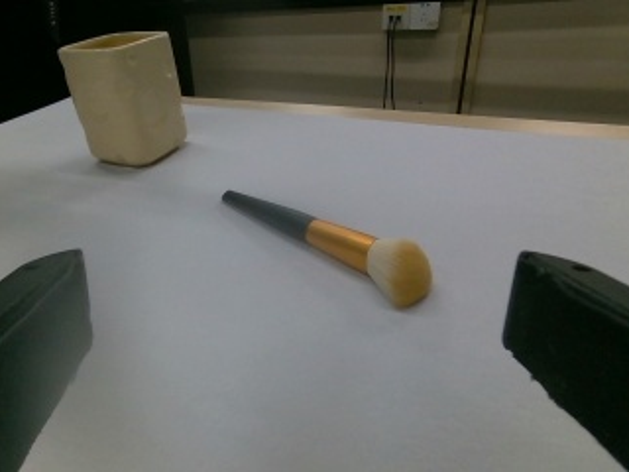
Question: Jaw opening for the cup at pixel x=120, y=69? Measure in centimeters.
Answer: roughly 9.4 centimeters

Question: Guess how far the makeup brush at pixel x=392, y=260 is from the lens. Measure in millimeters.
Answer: roughly 215 millimeters

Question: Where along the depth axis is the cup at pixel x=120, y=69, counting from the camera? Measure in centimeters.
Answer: roughly 35.5 centimeters

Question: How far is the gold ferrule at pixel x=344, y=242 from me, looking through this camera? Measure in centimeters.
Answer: roughly 24.3 centimeters

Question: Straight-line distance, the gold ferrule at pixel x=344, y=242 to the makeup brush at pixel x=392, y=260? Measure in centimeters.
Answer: roughly 3.4 centimeters

